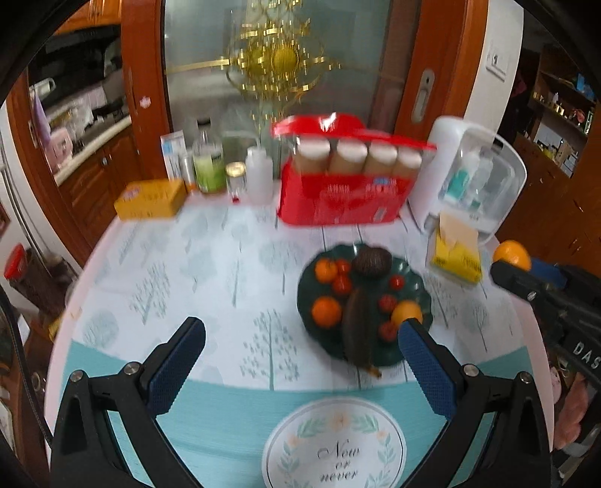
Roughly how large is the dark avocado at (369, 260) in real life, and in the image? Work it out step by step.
Actual size: about 6.6 cm
Edge pixels: (355, 255), (390, 268)
Apparent size = sqrt((390 - 355)^2 + (268 - 255)^2) = 37 px
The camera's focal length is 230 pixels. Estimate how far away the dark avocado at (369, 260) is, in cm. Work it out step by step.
Depth = focal length * actual size / apparent size = 230 * 6.6 / 37 = 41.0 cm
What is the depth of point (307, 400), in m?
0.274
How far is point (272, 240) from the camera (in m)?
0.461
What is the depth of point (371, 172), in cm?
39.3
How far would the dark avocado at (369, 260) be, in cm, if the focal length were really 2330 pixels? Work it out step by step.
Depth = focal length * actual size / apparent size = 2330 * 6.6 / 37 = 415.6 cm
